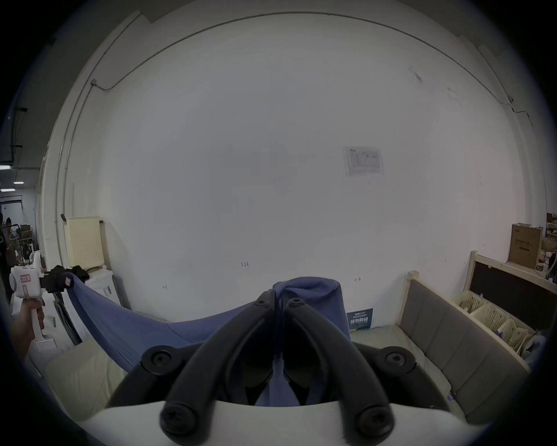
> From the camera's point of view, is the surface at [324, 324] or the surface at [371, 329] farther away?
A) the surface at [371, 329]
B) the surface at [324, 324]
A
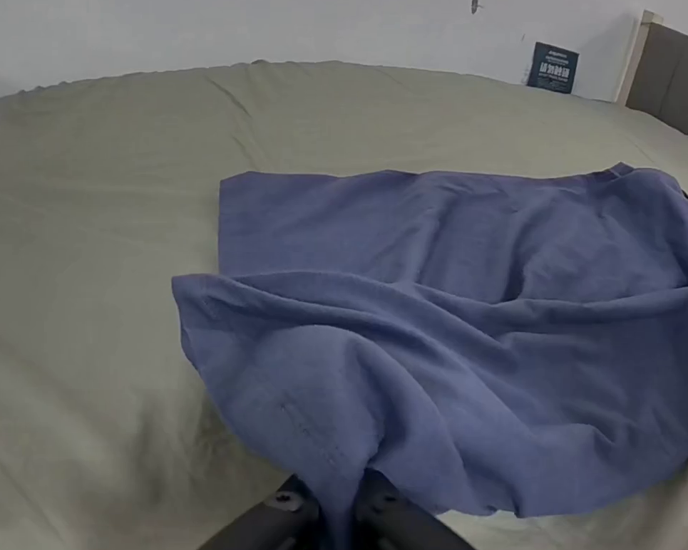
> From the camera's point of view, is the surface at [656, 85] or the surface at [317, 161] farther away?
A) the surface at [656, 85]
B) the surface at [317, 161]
A
